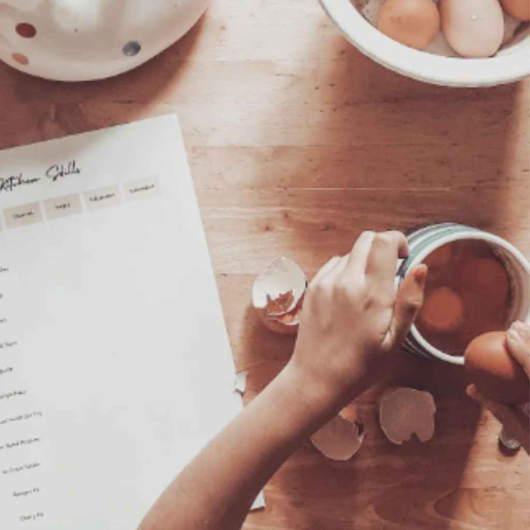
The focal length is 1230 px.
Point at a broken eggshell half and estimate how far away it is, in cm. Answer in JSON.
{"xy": [280, 295], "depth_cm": 92.7}
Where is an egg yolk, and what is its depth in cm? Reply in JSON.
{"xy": [442, 310], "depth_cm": 90.4}
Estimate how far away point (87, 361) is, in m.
0.94
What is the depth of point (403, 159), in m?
0.95
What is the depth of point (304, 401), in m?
0.86
